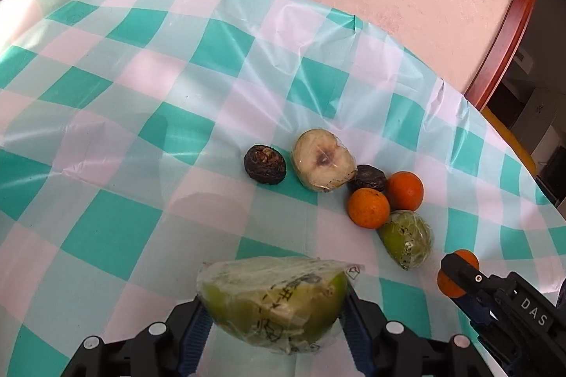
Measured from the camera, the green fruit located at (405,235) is 19.4 centimetres away.
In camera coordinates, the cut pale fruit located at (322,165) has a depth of 21.4 centimetres.
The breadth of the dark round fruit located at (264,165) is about 3.9 centimetres.
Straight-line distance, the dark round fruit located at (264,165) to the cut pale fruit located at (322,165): 5.5 centimetres.
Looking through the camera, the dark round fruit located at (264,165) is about 19.8 centimetres away.
